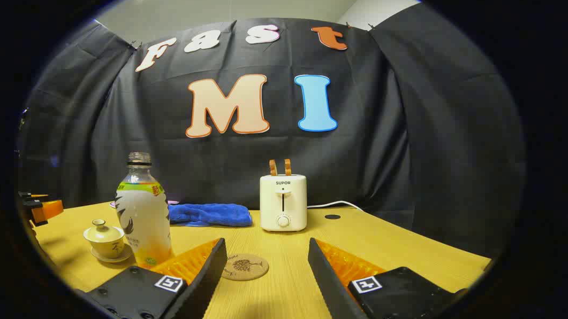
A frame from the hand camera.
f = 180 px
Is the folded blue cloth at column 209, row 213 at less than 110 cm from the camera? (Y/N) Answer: Y
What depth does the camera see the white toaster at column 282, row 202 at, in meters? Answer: I'd say 0.447 m.
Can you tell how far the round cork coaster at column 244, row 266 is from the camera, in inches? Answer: Close to 9.8 in.
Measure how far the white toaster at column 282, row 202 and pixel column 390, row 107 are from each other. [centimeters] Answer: Looks like 90.0 cm.
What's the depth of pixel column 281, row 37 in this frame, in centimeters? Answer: I'd say 84.4 cm.
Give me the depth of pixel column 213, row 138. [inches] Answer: About 30.8 in.
